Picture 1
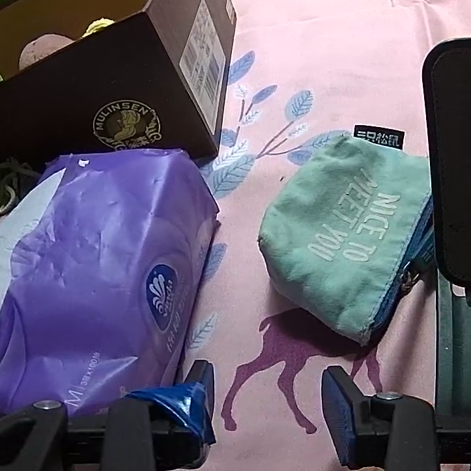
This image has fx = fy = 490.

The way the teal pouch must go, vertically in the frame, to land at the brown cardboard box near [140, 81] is up.
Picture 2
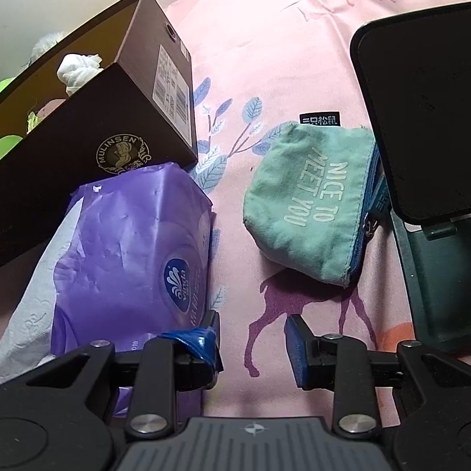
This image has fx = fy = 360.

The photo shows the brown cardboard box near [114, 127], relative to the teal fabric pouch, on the left.
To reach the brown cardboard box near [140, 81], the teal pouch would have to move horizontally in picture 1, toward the left.
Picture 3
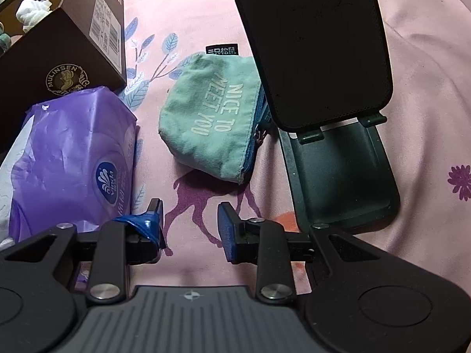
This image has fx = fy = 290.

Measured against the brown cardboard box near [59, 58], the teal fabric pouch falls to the right in the image.
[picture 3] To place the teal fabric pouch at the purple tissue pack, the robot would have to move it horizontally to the left in the image.
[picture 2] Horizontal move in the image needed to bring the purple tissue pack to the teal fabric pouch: right.
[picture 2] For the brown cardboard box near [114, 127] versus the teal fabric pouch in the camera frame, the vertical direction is up.
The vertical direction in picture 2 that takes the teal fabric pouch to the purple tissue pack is down.
